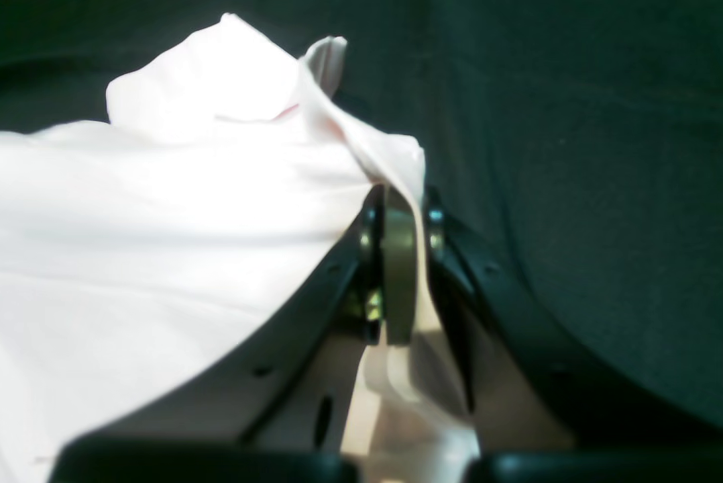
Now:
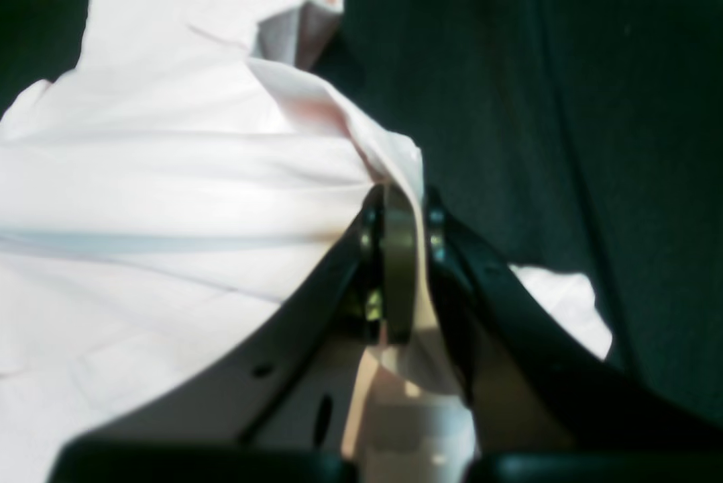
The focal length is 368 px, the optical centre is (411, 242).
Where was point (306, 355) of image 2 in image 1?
on the gripper
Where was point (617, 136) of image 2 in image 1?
[557, 248]
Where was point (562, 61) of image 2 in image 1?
[508, 180]
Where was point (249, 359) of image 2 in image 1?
on the gripper
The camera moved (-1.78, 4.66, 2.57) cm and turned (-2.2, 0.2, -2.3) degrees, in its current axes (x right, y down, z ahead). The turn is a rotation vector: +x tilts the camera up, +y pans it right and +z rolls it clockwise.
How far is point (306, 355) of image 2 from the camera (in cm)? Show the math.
In image 1: it moves with the camera, so can't triangulate
Depth by eye ≈ 6.2 cm
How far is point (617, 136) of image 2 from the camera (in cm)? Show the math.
In image 1: (557, 248)
Lens distortion: small
Corrected for the turn = (557, 248) rotated by (2.2, -0.2, 2.3) degrees = (555, 240)
Shift in y = 240 − 136 = 104 px
Pixels from centre = 240 − 242 = -2 px
Depth = (focal length × move down − pixels from centre × move ahead) / shift = (368 × 4.66 − (-2) × 2.57) / 104 = (1714.88 − (-5.14)) / 104 = 1720.02 / 104 = 16.5 cm
